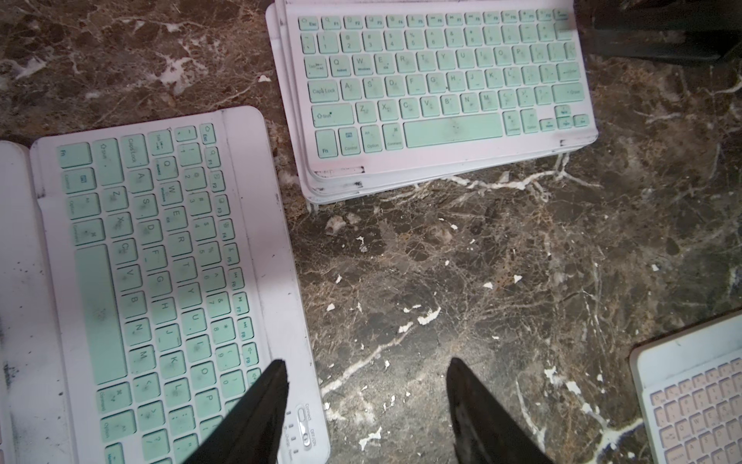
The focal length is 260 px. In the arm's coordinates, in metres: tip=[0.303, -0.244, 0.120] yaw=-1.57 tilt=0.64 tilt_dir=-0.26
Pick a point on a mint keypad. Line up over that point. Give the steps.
Mint keypad: at (161, 261)
Spot straight below the gripper: (340, 317)
Offset right in the picture ≈ -0.122 m
Offset up in the picture ≈ 0.039 m
Picture right, in the arm's axes = (cos(yaw), sin(yaw)) = (cos(-1.57), sin(-1.57)) = (0.001, -1.000)
Picture up, in the arm's axes = (-sin(yaw), cos(yaw)) = (1.000, 0.001)
Move = offset right * picture right + offset up * picture up = -0.122 * (0.001, -1.000) + 0.039 * (1.000, 0.001) = (0.039, 0.122) m
Target = tip + move = (0.303, -0.244) + (0.039, 0.122) = (0.342, -0.122) m
Distance to move = sqrt(0.039^2 + 0.122^2) = 0.128 m
Lined up before the move (within 0.02 m)? 0.128 >= 0.02, so no
